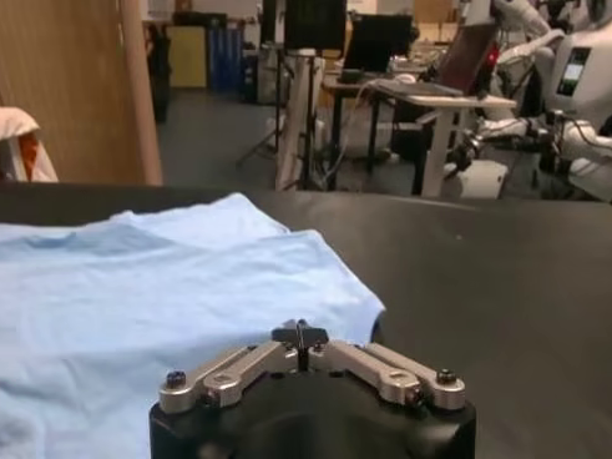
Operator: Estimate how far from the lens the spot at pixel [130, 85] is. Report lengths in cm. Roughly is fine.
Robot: Its depth is about 178 cm.
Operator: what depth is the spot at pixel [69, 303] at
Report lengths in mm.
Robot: The depth is 308 mm.
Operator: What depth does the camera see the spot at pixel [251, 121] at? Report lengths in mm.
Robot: 4952 mm or so.
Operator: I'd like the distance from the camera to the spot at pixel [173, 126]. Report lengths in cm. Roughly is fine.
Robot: About 457 cm from the camera.
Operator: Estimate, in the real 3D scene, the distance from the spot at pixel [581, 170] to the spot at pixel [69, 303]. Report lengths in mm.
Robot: It comes to 1809 mm.
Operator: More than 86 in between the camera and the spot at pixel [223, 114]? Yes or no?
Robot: yes
